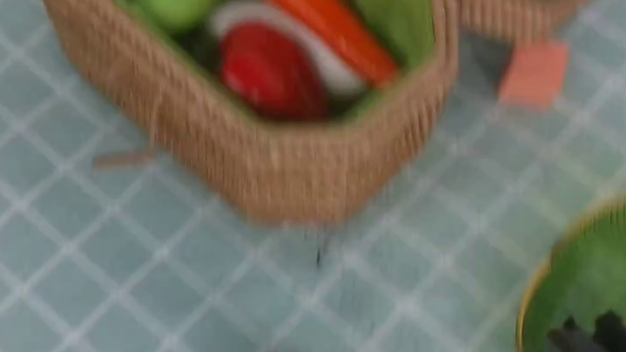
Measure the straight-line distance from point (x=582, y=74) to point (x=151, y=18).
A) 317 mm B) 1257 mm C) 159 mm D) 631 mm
A
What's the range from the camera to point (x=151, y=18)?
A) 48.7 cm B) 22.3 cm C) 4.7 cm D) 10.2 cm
A
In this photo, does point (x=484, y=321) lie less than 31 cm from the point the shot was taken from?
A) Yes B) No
B
